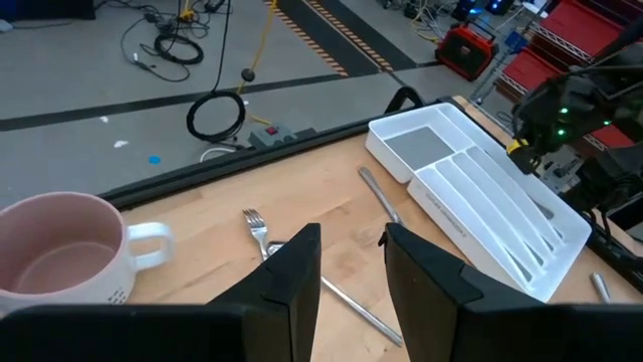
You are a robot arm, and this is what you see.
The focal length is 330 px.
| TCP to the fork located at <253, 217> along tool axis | 28.9 cm |
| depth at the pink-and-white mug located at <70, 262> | 30.6 cm |
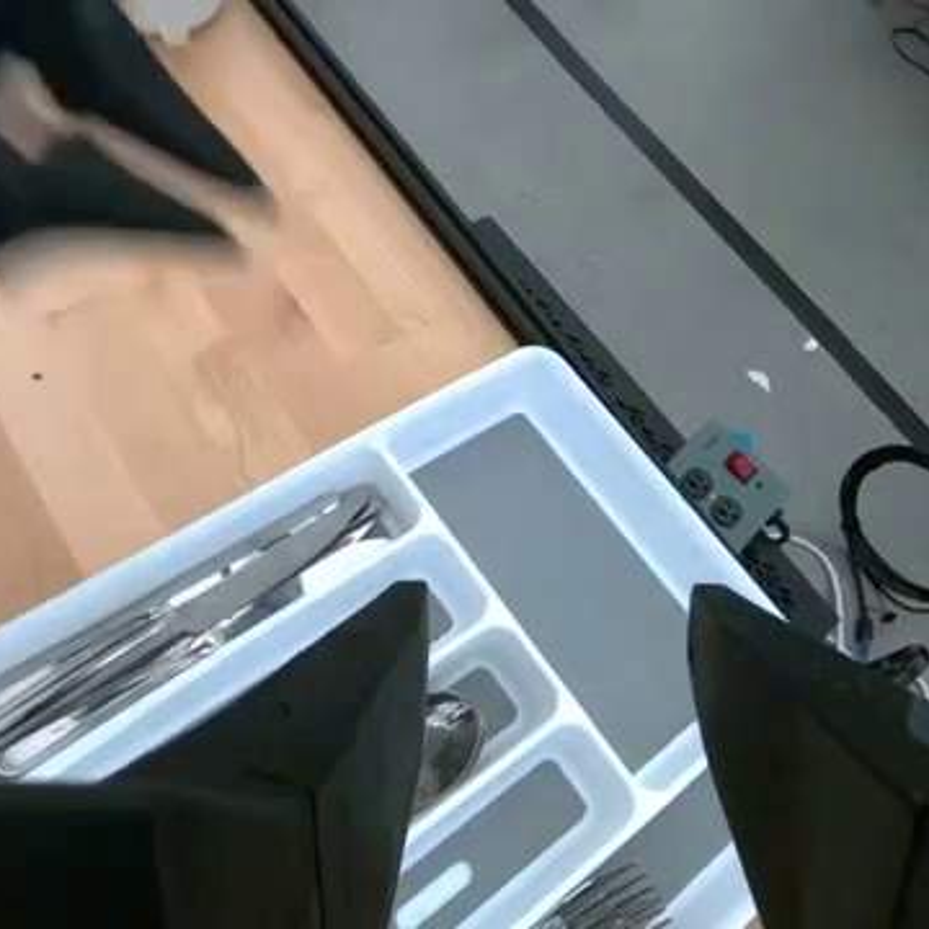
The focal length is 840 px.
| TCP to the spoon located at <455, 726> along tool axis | 24.1 cm |
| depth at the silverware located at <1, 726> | 38.2 cm |
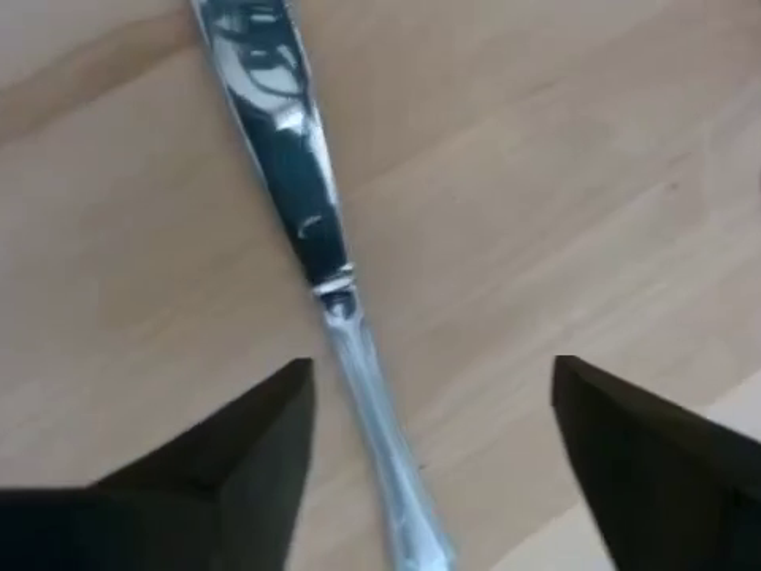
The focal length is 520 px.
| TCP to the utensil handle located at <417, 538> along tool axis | 3.2 cm |
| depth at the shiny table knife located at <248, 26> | 11.5 cm |
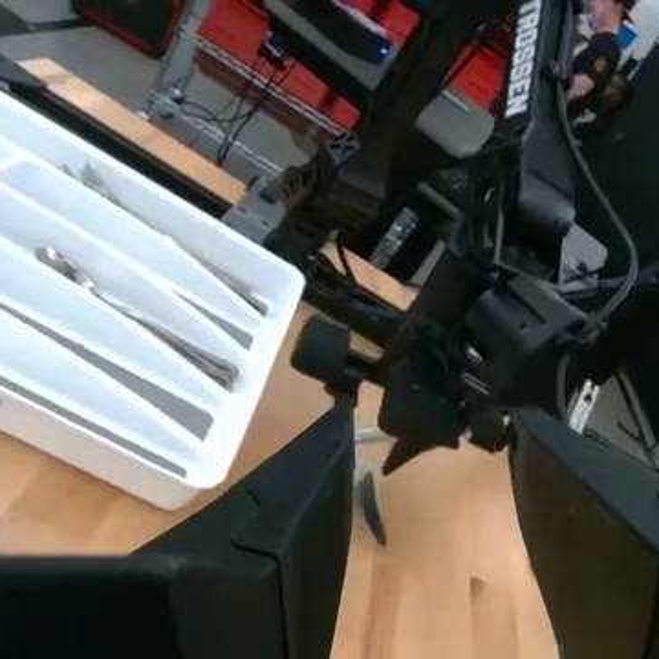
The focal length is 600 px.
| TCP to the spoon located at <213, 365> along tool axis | 36.4 cm |
